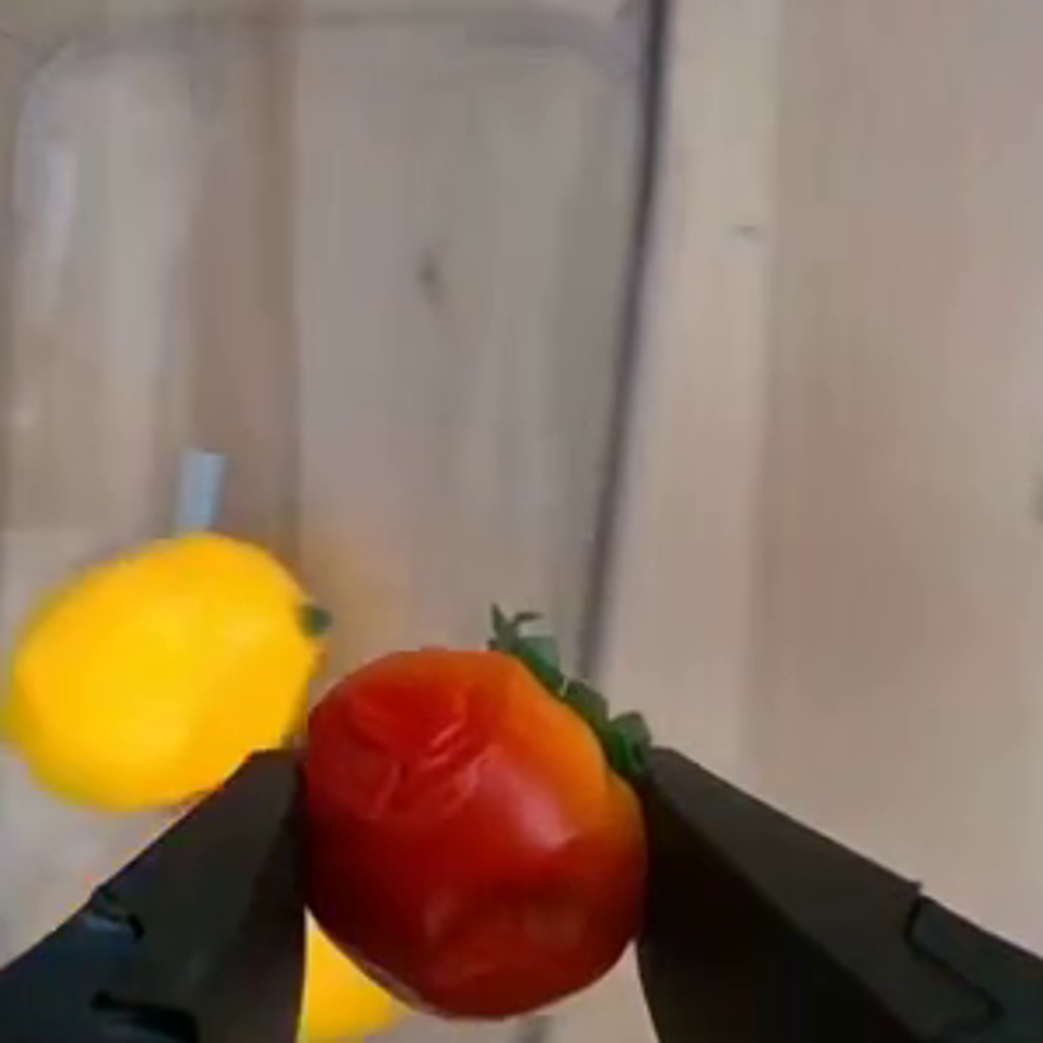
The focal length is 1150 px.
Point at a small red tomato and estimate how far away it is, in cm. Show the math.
Pixel: (467, 831)
Endpoints: (471, 653), (481, 1020)
Size in pixels = √((481 - 471)² + (1020 - 653)²) = 367 px
True size ≈ 3.0 cm
Depth = focal length × true size / size in pixels = 1150 × 3.0 / 367 = 9.4 cm
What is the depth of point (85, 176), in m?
0.258
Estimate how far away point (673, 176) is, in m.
0.212
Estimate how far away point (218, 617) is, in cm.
21.2
